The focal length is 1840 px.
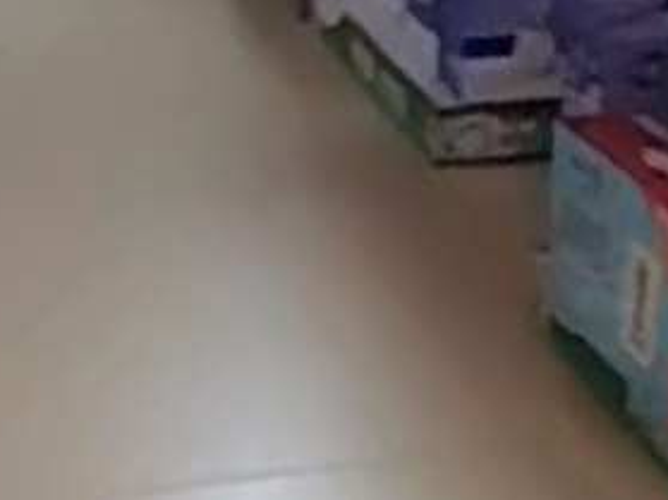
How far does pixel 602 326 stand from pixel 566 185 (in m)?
0.16

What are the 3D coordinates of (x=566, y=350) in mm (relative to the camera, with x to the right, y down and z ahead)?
(282, 122, 2222)

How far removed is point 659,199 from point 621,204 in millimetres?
78

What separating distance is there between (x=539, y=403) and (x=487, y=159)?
0.53 m

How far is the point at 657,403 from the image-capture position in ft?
6.12

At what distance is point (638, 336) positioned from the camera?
182.8 cm

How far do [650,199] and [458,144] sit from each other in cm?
86.3

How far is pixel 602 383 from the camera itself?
2144 millimetres

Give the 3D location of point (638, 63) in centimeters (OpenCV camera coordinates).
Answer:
(32.9, -20.2, 198.3)

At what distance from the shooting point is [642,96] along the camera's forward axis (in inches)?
77.60

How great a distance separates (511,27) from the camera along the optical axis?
2715 millimetres

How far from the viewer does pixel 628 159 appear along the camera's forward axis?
1866mm

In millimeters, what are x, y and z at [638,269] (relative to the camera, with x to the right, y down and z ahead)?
(302, 19, 1814)

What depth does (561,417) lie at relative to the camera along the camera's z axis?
2162 millimetres

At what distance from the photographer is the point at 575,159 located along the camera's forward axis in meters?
1.94

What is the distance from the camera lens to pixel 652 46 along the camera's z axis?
199.4cm
